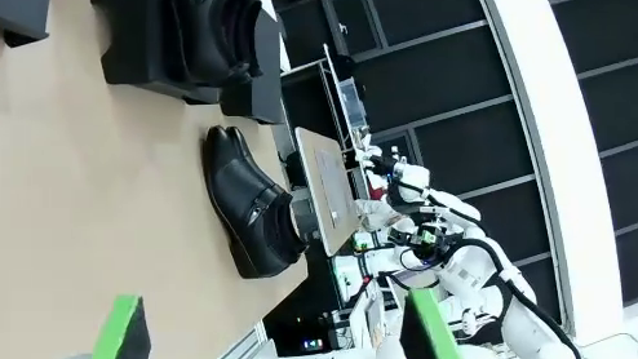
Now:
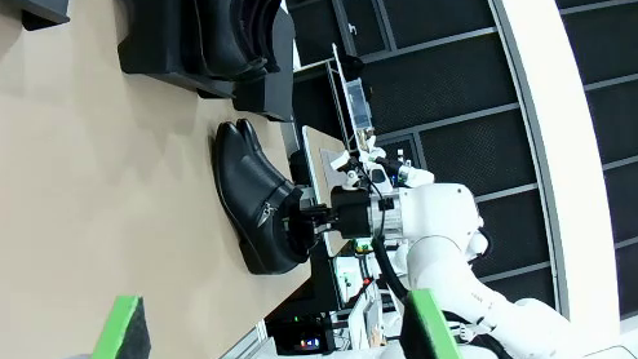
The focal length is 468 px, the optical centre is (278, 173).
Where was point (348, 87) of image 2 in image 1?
[341, 86]
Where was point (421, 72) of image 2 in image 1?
[414, 69]
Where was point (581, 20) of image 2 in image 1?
[572, 8]
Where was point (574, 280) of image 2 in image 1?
[575, 270]
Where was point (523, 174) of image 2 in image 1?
[520, 166]
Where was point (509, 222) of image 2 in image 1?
[507, 214]
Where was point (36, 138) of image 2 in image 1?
[23, 152]
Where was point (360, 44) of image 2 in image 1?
[352, 43]
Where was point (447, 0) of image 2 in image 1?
out of view
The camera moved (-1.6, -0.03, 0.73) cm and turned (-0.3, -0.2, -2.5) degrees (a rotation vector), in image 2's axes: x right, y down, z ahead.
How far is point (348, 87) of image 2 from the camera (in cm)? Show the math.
Same point in image 1: (341, 86)
Lens distortion: small
With the camera's turn undone = (341, 86) rotated by (0.3, 0.2, 2.5) degrees = (347, 86)
Parallax in x = 347 - 348 = -1 px, too small to triangulate
Depth ≈ 499.3 cm
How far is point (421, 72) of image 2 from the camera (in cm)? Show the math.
Same point in image 1: (414, 69)
Lens distortion: too large to triangulate
Depth ≈ 487.4 cm
